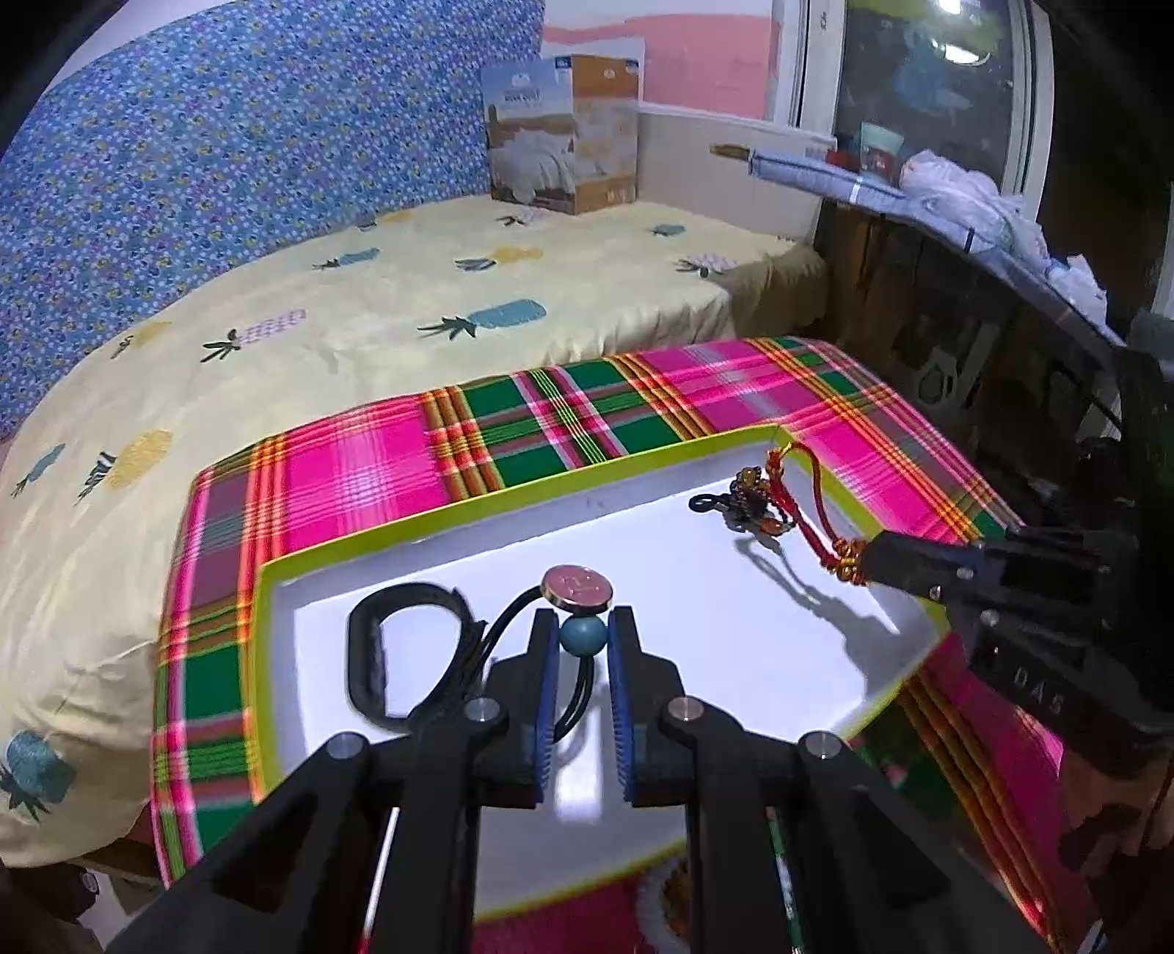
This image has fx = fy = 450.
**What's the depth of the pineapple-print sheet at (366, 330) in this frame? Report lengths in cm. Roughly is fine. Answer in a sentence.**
In this image, the depth of the pineapple-print sheet at (366, 330) is roughly 55 cm.

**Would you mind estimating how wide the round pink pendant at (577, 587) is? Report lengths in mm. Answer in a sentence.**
To fit around the round pink pendant at (577, 587), the fingers should spread 21 mm.

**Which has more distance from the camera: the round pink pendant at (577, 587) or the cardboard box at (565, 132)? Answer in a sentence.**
When the cardboard box at (565, 132) and the round pink pendant at (577, 587) are compared by camera distance, the farther is the cardboard box.

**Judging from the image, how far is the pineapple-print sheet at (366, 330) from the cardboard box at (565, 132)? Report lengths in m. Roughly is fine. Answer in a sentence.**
Measured in 3D, the distance from the pineapple-print sheet at (366, 330) to the cardboard box at (565, 132) is 0.90 m.

